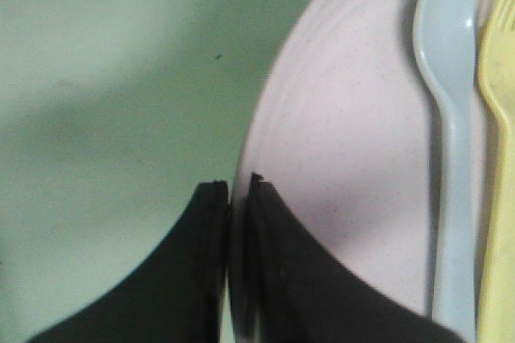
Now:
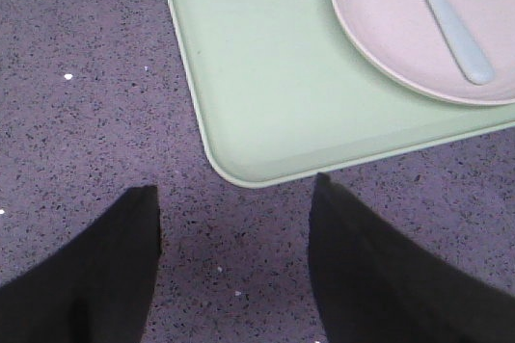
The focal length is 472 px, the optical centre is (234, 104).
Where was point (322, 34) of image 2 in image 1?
hidden
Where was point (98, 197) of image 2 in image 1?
out of view
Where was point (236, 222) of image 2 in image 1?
out of view
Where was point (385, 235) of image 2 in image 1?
on the gripper
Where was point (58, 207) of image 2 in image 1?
out of view
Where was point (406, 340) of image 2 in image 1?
on the gripper
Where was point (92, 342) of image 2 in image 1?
on the gripper
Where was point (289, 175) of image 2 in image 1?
out of view
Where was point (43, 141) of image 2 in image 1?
out of view
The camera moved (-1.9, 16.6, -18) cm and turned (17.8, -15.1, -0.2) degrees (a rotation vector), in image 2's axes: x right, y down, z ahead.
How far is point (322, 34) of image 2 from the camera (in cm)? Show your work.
Same point in image 1: hidden, so can't triangulate
Estimated depth ≈ 38.0 cm
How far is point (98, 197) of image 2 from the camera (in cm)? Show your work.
Same point in image 1: out of view, so can't triangulate
Estimated depth ≈ 31.4 cm
